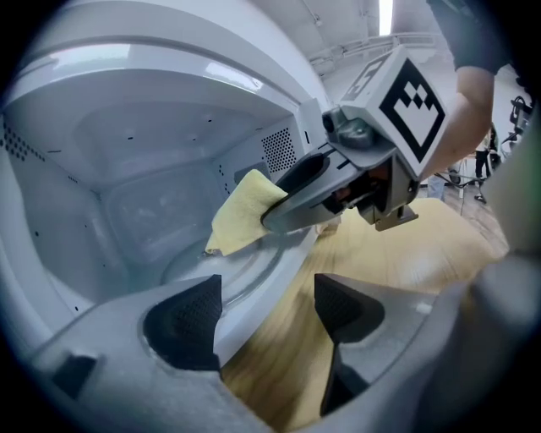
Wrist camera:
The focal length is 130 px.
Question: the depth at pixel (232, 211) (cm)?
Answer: 14.4 centimeters.

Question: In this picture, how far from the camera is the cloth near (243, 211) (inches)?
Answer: 5.6 inches.

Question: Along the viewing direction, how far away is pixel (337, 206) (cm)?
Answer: 11.4 centimeters.

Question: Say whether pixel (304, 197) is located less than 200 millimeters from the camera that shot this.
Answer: Yes.

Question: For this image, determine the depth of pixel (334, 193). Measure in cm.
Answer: 10.7 centimeters.

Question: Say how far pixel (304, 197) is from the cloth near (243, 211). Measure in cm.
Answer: 6.8 centimeters.

